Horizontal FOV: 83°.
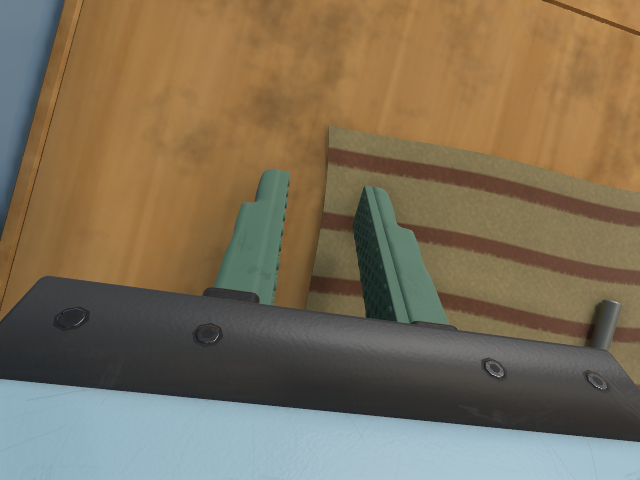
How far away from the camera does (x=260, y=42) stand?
0.163 meters

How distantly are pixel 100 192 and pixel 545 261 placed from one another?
0.694 ft

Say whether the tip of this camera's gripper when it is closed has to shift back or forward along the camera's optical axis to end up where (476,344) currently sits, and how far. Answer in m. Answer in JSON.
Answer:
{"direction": "back", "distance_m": 0.083}

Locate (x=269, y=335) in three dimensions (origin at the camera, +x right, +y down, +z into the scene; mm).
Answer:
(-9, 16, 61)

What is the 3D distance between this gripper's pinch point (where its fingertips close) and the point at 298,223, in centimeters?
2.1

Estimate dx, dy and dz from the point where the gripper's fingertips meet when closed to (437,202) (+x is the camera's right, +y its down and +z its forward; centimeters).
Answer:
(5.5, -0.1, 2.1)

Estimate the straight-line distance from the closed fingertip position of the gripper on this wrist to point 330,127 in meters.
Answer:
0.038

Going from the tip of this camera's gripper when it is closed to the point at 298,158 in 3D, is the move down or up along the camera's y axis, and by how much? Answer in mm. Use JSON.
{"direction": "up", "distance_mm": 20}

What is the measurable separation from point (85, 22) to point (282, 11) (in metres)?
0.085

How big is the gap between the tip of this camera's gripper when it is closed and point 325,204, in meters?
0.014

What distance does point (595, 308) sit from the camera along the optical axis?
184mm

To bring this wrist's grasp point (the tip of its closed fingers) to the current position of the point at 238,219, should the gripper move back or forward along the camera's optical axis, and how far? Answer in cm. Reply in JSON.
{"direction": "back", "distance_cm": 4.2}

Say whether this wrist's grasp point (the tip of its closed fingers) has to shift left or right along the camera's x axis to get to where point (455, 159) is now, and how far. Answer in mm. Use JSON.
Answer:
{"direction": "right", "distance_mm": 64}

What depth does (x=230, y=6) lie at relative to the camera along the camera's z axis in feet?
0.529

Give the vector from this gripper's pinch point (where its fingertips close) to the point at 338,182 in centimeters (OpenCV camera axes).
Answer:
(0.8, -0.9, 1.5)

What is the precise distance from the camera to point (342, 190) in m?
0.167

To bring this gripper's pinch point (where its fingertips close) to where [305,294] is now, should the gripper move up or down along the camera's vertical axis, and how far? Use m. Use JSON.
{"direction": "down", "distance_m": 0.042}

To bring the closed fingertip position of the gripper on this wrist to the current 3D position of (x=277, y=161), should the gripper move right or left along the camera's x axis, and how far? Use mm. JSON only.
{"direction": "left", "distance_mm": 20}

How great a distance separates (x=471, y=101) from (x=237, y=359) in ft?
0.558

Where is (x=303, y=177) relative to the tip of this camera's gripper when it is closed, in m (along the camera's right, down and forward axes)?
(-0.009, -0.012, 0.015)
